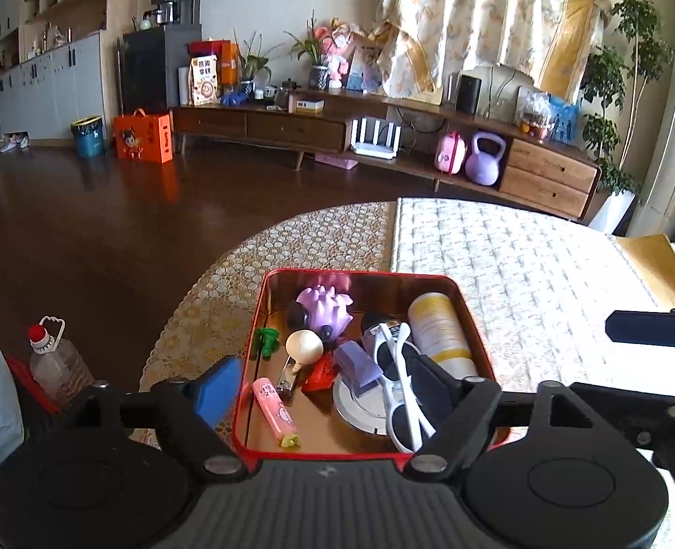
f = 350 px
**Quick one: depth of pixel (166, 130)? I need it in feet. Digits only.**
6.1

**Tell me if pixel (176, 47) is beyond 3.3 feet from the camera. (yes/no)**
yes

**Depth reading at pixel (489, 141)? I need it in feet. Digits only.**
5.1

**How far back from the lens is pixel (523, 75)? I need it in feet. Digits only.**
4.9

**Next, the distance between pixel (166, 130) and pixel (81, 192). I need it in feet. Digits only.**
2.1

**What's the depth of pixel (207, 14) in this frame? I need it in feet. Digits only.**
5.8

**Are the camera and pixel (81, 192) separated by more than 9 feet? (yes/no)**
no

